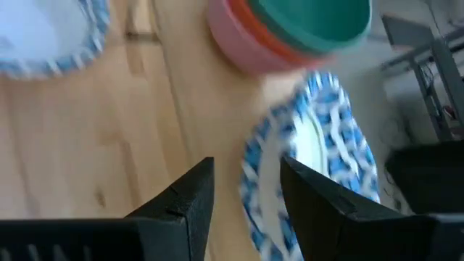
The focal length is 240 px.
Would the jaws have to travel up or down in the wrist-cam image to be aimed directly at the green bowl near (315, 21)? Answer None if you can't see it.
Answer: Up.
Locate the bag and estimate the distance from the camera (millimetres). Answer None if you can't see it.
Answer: None
